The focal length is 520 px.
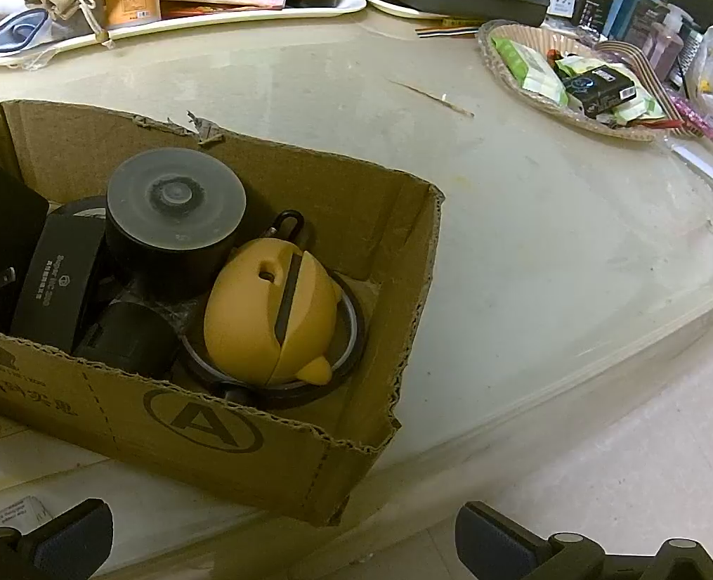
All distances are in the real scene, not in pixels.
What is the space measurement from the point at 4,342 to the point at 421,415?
181 millimetres

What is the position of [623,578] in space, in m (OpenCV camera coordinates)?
(0.049, 0.047, 0.074)

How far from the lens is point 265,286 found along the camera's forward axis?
0.203 m

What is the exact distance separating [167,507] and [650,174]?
51.6 centimetres

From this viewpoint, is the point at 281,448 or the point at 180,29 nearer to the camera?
the point at 281,448

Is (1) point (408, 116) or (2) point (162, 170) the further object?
(1) point (408, 116)

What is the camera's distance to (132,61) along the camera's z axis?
40.8cm

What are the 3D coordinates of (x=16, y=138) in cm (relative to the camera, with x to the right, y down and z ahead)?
(-17.5, -8.9, 23.1)

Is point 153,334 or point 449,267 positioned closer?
point 153,334

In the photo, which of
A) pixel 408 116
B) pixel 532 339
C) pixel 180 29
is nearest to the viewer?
pixel 532 339

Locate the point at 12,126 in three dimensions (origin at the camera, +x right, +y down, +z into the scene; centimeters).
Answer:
(-17.5, -9.5, 22.7)

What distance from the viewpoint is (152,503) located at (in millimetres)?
185

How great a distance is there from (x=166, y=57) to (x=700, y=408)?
57.9 centimetres

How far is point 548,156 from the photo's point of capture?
427 millimetres

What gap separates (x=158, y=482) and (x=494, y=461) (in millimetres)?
169

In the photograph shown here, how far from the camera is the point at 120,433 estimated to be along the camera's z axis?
165mm

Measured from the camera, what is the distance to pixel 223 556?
0.188m

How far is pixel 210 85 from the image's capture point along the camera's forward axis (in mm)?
394

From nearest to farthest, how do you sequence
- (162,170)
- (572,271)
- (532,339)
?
(162,170)
(532,339)
(572,271)

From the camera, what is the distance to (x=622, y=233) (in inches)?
15.08

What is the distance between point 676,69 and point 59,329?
2.667 ft

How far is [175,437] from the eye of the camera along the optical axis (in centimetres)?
15.6

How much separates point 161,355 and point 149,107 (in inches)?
9.75
